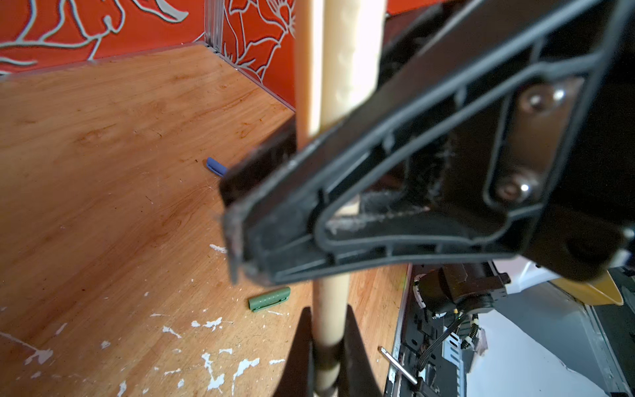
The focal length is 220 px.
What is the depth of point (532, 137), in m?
0.052
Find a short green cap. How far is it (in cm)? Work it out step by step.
Location: (270, 298)
Endpoints: (248, 306), (290, 292)
Size in pixels = √((290 - 248)² + (306 - 292)²) = 44 px
Actual size ≈ 5.7 cm
Distance from the camera = focal length × actual size / size in pixels = 220 × 5.7 / 44 = 28.5 cm
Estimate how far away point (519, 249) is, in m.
0.066
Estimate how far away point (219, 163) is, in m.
0.393
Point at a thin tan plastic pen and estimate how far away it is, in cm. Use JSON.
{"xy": [330, 306], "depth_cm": 6.6}
